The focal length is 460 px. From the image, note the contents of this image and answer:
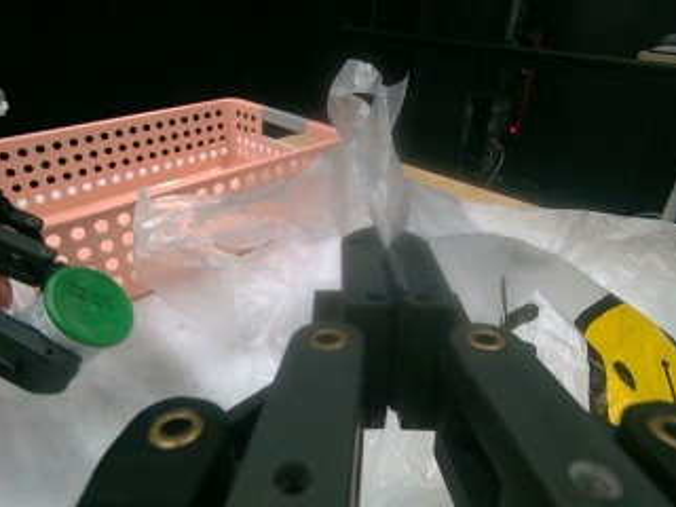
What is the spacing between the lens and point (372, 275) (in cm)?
9.3

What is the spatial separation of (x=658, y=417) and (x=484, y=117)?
6.685 feet

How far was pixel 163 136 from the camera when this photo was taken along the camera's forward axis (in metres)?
0.527

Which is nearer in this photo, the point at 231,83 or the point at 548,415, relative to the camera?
the point at 548,415

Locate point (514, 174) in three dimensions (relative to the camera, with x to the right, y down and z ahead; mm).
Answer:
(791, -355, 2046)

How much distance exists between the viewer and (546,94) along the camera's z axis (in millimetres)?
1875

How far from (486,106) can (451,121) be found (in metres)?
0.265

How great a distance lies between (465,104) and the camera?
67.47 inches

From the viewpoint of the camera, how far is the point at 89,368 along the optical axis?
287 millimetres

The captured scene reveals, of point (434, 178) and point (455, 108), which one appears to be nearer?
point (434, 178)

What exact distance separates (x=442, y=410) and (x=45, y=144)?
0.490m

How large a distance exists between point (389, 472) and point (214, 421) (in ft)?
0.591

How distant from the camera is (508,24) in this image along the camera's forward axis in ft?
6.318

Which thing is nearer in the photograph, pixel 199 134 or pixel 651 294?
pixel 651 294

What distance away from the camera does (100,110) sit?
1.007 m

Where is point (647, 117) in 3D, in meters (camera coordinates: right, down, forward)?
(1.046, -0.461, 1.527)

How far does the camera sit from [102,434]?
24.5cm

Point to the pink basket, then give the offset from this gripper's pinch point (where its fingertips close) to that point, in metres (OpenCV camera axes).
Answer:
(138,148), offset (-0.230, -0.122, 0.396)
